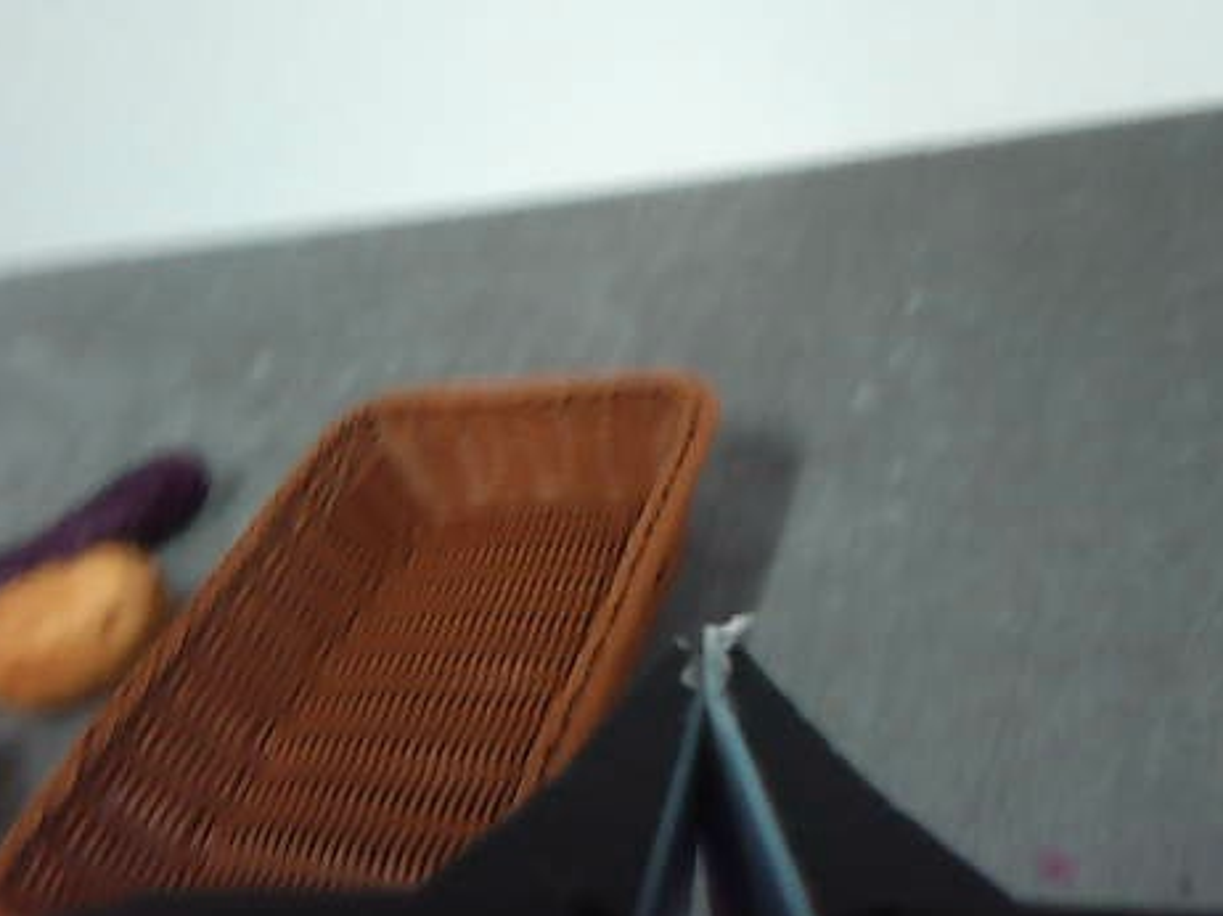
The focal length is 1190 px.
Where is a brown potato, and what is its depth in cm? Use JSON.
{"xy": [72, 620], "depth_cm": 51.8}
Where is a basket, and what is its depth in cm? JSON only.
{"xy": [424, 620], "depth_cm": 51.4}
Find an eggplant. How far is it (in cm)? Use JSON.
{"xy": [144, 506], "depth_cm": 61.8}
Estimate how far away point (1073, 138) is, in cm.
72.3
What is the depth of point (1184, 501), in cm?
46.8
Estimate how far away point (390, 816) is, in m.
0.433
